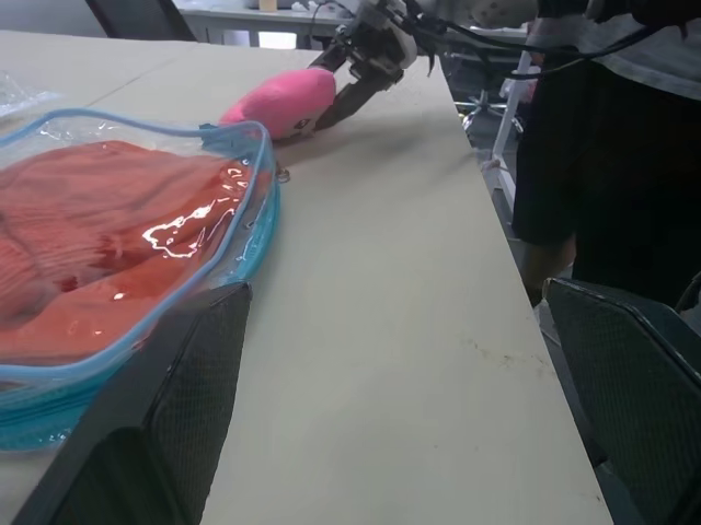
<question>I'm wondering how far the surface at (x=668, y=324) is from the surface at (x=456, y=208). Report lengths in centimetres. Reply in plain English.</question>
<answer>From the surface at (x=456, y=208) to the surface at (x=668, y=324) it is 24.3 cm.</answer>
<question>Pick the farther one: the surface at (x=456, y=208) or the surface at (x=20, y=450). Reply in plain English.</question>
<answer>Between the surface at (x=20, y=450) and the surface at (x=456, y=208), the one that lies farther from the camera is the surface at (x=456, y=208).</answer>
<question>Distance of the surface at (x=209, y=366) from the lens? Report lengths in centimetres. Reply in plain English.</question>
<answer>The distance from the camera to the surface at (x=209, y=366) is 7.4 cm.</answer>
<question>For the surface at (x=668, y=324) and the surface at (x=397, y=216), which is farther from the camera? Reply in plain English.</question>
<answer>Ranking the surface at (x=668, y=324) and the surface at (x=397, y=216) by depth, the farther comes out as the surface at (x=397, y=216).</answer>
